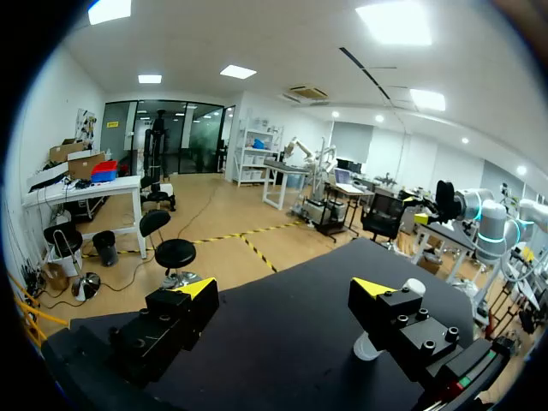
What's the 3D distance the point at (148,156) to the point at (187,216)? About 110 centimeters apart.
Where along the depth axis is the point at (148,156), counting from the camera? The point at (148,156) sits about 204 centimeters away.
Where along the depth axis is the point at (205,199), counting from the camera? The camera is 301 centimeters from the point at (205,199).
